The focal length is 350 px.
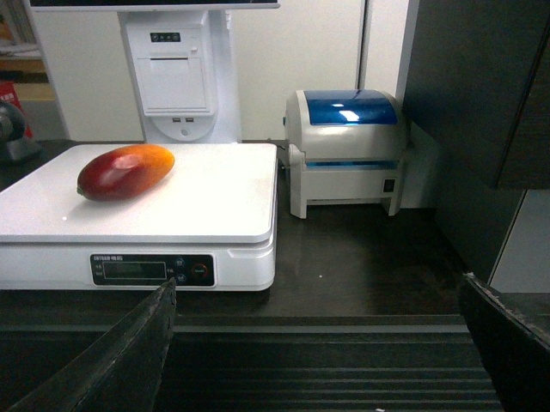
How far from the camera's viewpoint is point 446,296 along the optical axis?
40.5 cm

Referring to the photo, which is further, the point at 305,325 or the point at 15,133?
the point at 15,133

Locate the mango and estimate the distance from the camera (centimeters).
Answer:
[125,170], 39.1 centimeters

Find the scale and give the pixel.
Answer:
(233, 215)

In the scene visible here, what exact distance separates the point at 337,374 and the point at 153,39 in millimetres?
563

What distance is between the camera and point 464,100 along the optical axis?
0.323 meters

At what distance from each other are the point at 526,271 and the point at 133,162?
458mm

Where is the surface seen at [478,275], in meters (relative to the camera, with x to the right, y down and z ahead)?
(0.240, 0.076, 0.420)

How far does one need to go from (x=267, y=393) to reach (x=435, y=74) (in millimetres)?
431

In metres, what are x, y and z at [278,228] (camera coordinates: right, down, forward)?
(-0.005, 0.024, 0.529)

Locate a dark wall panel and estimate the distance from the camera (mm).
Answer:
(481, 129), 296 mm

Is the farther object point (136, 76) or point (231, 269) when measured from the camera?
point (136, 76)

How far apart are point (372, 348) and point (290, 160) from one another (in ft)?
0.888

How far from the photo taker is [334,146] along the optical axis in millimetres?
487

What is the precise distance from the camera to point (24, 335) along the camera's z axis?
379 millimetres

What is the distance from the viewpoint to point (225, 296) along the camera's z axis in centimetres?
40.3

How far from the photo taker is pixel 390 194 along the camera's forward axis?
0.533 metres

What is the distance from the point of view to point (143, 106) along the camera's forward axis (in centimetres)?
60.6

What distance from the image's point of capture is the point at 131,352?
75mm

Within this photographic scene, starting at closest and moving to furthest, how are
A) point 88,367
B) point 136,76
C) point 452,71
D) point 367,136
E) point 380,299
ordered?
point 88,367 < point 452,71 < point 380,299 < point 367,136 < point 136,76
